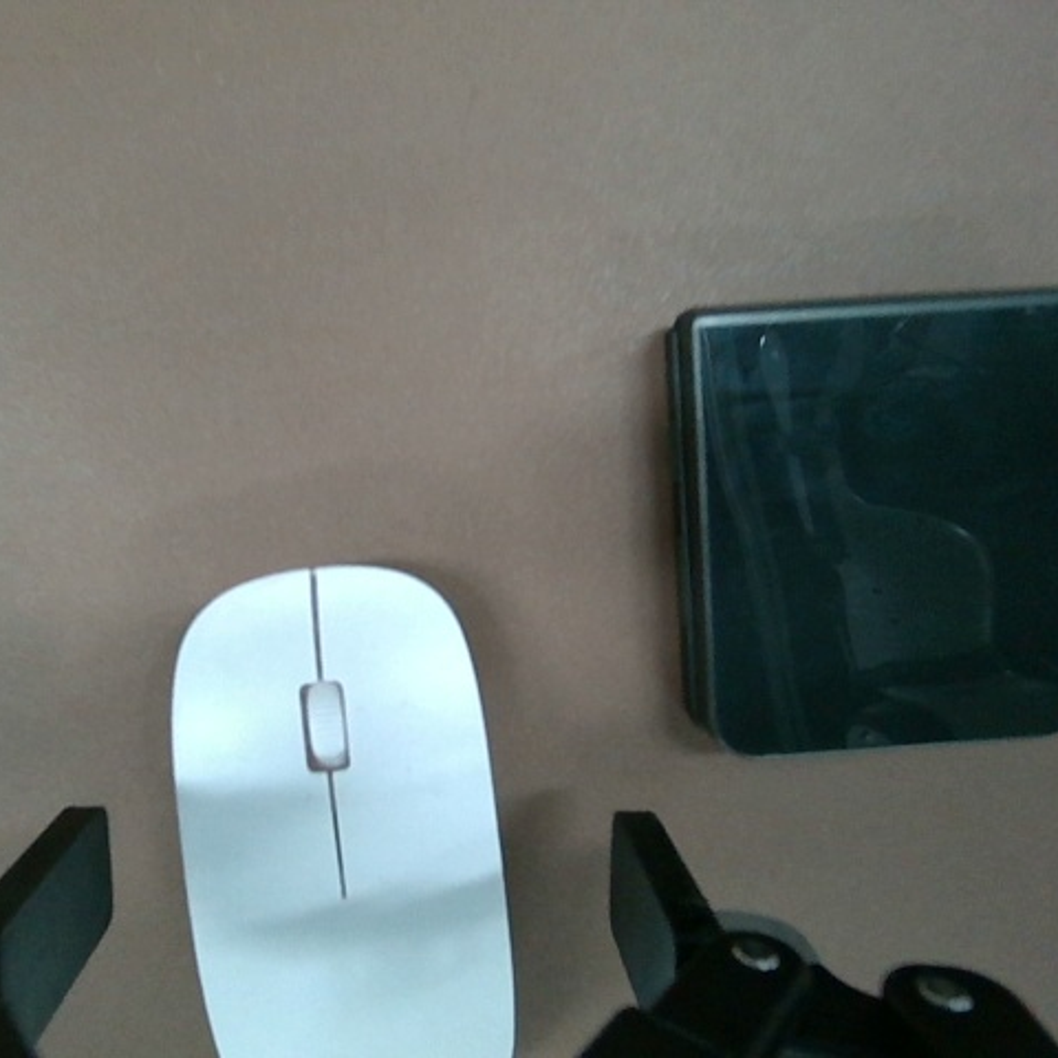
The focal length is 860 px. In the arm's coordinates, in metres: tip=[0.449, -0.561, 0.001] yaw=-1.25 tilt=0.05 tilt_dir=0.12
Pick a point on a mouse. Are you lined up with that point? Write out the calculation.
Mouse: pixel (338, 818)
Spot straight below the gripper: (361, 861)
Offset right in the image ≈ -0.003 m
Offset up in the image ≈ 0.016 m
Image right, in the arm's axes = (cos(yaw), sin(yaw)) = (cos(-1.25), sin(-1.25)) = (0.315, -0.949)
Image up, in the arm's axes = (-sin(yaw), cos(yaw)) = (0.949, 0.315)
Move = offset right × image right + offset up × image up = -0.003 × (0.315, -0.949) + 0.016 × (0.949, 0.315) = (0.014, 0.008) m
New position = tip + move = (0.449, -0.561) + (0.014, 0.008) = (0.463, -0.553) m
Distance to move = √(0.014² + 0.008²) = 0.016 m
Lined up (within 0.02 m)? 0.016 < 0.02, so yes
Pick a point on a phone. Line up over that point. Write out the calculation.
Phone: pixel (882, 519)
Spot straight below the gripper: (361, 861)
Offset right in the image ≈ 0.097 m
Offset up in the image ≈ 0.065 m
Image right, in the arm's axes = (cos(yaw), sin(yaw)) = (cos(-1.25), sin(-1.25)) = (0.315, -0.949)
Image up, in the arm's axes = (-sin(yaw), cos(yaw)) = (0.949, 0.315)
Move = offset right × image right + offset up × image up = 0.097 × (0.315, -0.949) + 0.065 × (0.949, 0.315) = (0.092, -0.072) m
New position = tip + move = (0.449, -0.561) + (0.092, -0.072) = (0.541, -0.633) m
Distance to move = √(0.092² + (-0.072)²) = 0.117 m
Already lined up (within 0.02 m)? 0.117 ≥ 0.02, so no
